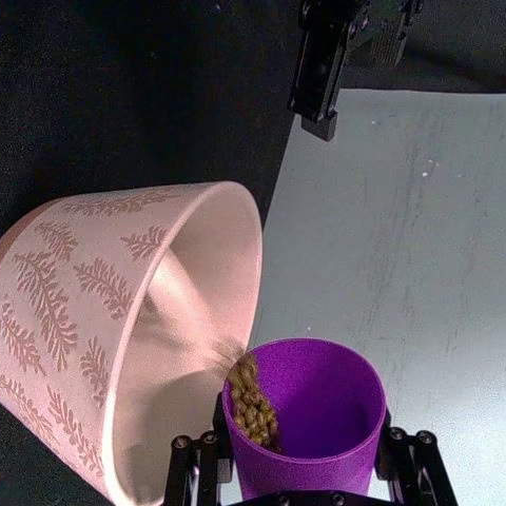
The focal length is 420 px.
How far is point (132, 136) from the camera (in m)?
0.227
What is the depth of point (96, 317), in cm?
12.3
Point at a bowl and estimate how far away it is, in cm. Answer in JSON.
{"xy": [93, 306], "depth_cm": 12.4}
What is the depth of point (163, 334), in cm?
23.6
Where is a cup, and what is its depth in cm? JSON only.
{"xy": [313, 415], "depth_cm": 16.7}
